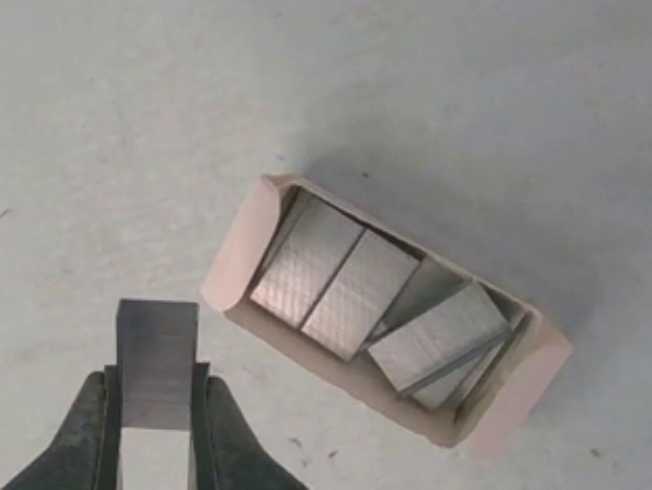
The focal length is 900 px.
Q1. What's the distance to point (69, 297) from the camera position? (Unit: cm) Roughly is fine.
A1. Somewhere near 21 centimetres.

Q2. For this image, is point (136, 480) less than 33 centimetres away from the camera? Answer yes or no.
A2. Yes

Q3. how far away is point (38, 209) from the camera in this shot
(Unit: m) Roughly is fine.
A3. Depth: 0.20 metres.

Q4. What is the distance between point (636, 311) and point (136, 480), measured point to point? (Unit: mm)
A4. Roughly 118 millimetres in a straight line.

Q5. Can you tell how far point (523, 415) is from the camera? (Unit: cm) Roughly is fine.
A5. Somewhere near 18 centimetres.

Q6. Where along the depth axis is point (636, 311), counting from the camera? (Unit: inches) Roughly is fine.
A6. It's 7 inches away.

